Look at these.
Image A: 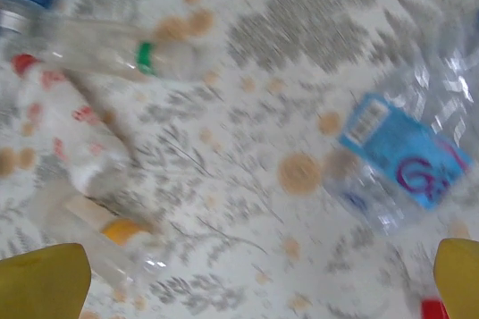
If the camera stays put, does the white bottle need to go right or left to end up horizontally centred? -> right
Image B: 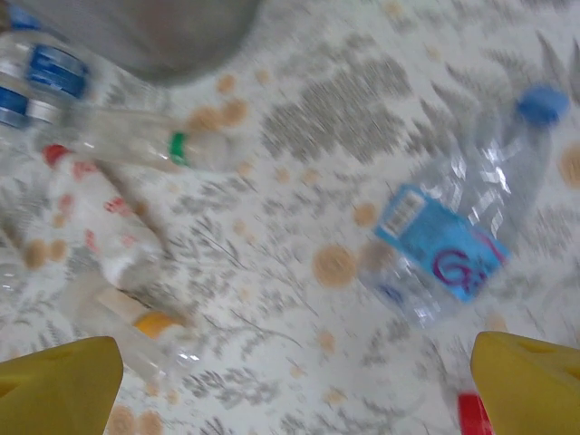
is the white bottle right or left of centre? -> left
